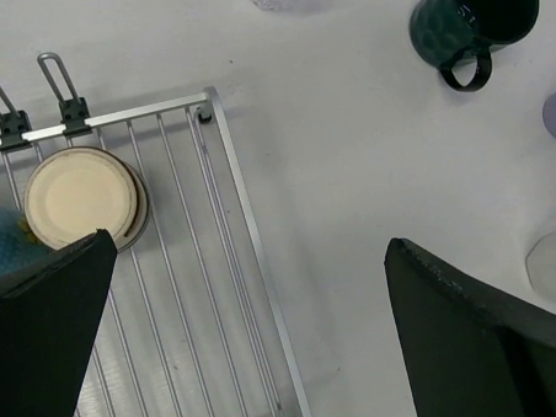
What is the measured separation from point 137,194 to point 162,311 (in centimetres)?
15.6

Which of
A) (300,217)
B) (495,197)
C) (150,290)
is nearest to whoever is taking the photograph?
(150,290)

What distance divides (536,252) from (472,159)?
0.115m

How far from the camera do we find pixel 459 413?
0.097 m

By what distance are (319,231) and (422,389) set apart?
13.33 inches

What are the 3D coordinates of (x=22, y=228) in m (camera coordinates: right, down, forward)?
(-0.167, 0.013, 0.311)

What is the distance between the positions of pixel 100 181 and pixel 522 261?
1.411 ft

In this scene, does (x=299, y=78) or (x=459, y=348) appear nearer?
(x=459, y=348)

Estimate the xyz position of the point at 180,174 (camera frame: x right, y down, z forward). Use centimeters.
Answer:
(-8.7, -3.1, 42.8)

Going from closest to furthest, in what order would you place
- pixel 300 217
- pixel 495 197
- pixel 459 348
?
pixel 459 348 → pixel 300 217 → pixel 495 197

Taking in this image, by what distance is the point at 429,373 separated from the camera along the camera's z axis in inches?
4.48

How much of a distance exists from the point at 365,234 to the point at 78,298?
0.371 m

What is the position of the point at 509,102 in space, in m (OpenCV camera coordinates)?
(0.248, -0.114, 0.514)

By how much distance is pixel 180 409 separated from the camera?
0.419 metres

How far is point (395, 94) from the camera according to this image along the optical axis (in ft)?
1.584

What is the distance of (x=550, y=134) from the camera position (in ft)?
1.720

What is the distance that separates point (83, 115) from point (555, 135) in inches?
18.78

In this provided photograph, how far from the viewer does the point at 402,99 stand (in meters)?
0.484

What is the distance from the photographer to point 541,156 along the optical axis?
520mm

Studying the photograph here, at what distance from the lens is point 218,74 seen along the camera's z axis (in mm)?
441

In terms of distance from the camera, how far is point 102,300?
0.471 ft

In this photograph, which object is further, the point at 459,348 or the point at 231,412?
the point at 231,412

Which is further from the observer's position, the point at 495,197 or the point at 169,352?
the point at 495,197
